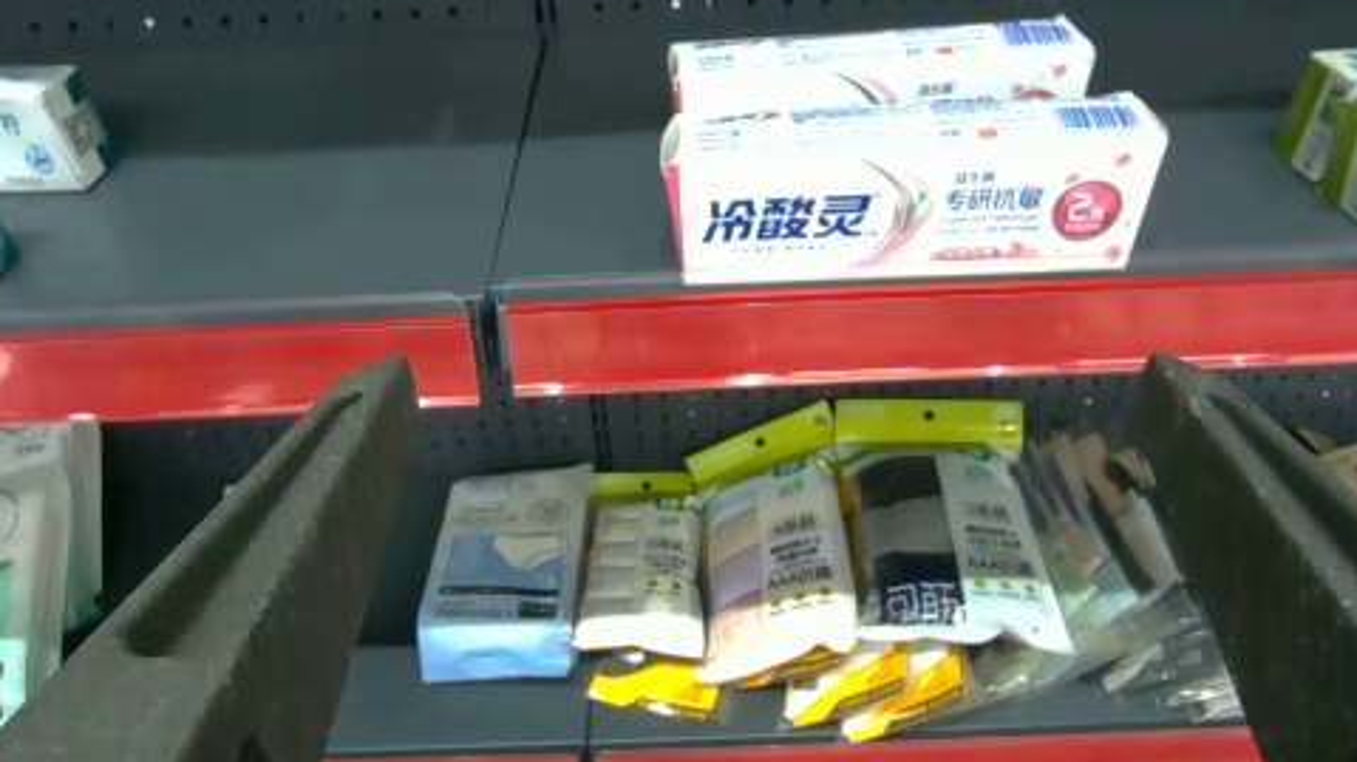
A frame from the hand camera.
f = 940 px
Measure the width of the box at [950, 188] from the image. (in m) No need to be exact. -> 0.06 metres
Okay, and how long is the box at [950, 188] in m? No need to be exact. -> 0.18 metres
